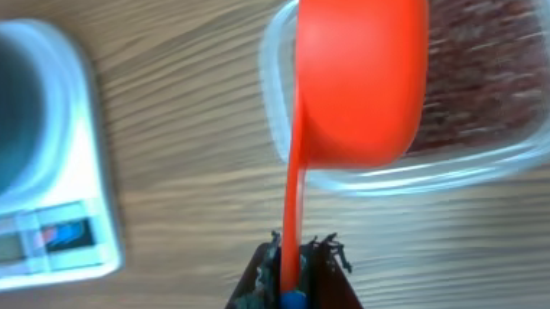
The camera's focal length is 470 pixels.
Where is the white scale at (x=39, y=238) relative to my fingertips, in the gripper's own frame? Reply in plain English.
The gripper should go 22.3 cm left, 19.6 cm down and 22.9 cm forward.

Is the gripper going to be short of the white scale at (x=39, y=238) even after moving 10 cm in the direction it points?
yep

